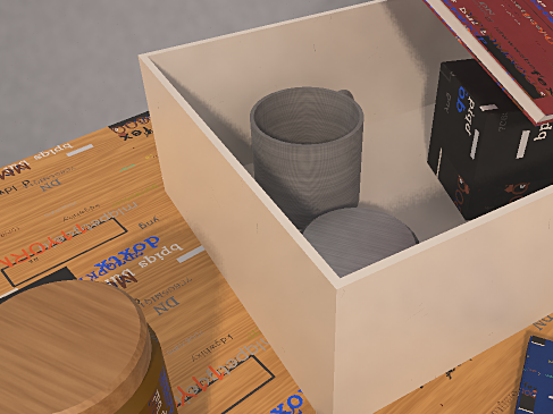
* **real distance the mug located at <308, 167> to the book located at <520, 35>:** 16.5 cm.
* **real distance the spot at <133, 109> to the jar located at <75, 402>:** 233.0 cm.
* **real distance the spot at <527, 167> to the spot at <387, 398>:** 21.2 cm.
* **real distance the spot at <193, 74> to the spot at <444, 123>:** 19.7 cm.
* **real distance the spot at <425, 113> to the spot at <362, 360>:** 34.6 cm.
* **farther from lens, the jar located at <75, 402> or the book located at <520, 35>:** The book.
